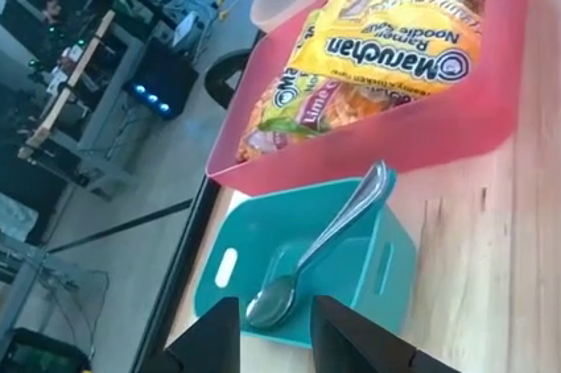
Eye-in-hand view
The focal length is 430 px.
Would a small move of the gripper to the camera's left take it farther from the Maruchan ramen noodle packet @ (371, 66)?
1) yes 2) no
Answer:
1)
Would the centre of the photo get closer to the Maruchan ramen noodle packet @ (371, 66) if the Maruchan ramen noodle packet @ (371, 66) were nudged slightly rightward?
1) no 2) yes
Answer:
1)
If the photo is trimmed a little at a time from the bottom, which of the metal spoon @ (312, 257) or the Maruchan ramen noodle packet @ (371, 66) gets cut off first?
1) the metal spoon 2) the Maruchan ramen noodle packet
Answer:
1)
